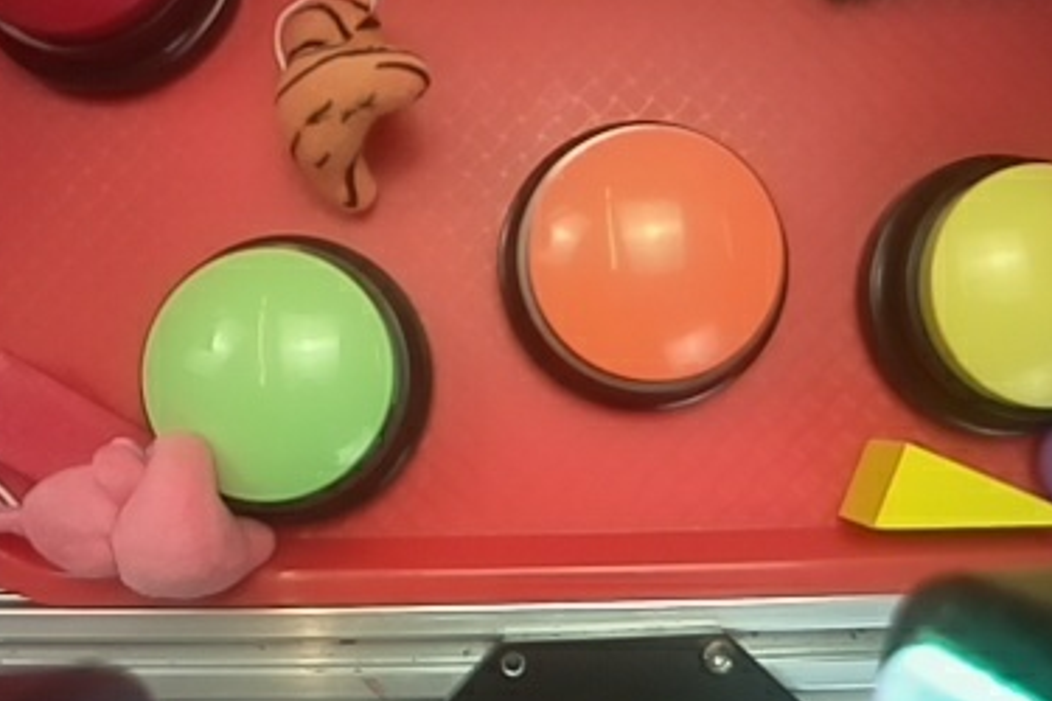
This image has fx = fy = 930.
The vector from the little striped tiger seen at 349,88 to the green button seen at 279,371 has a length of 8 centimeters.
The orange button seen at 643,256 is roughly 8 centimeters across.
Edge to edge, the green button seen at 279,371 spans 7 centimeters.
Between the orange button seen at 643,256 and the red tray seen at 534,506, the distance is 8 centimeters.
